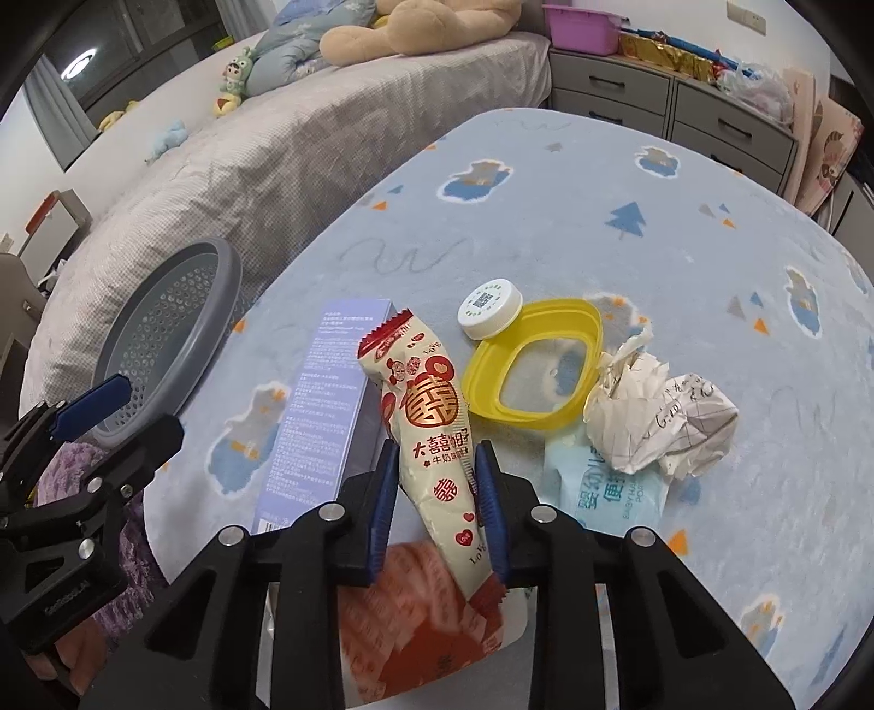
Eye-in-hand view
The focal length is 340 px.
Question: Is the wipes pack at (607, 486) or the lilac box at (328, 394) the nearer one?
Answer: wipes pack

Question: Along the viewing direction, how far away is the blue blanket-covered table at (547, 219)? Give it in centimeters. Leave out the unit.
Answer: 24

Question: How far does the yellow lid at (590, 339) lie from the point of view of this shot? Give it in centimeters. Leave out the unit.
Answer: 14

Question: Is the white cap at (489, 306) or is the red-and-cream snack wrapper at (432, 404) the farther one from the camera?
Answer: white cap

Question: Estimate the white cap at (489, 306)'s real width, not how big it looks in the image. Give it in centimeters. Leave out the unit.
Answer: 4

